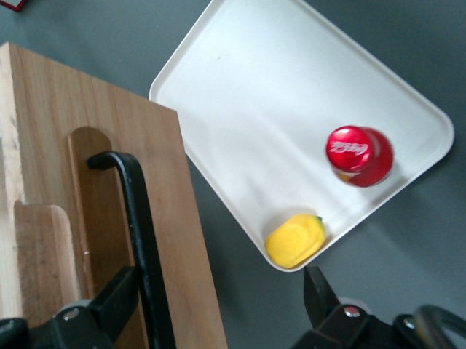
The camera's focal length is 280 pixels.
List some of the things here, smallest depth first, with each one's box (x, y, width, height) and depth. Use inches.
1. wooden box: [0, 44, 226, 305]; 5.6 in
2. red object: [326, 125, 68, 62]; 9.0 in
3. yellow toy fruit: [265, 213, 61, 55]; 13.4 in
4. white tray: [150, 0, 304, 271]; 15.8 in

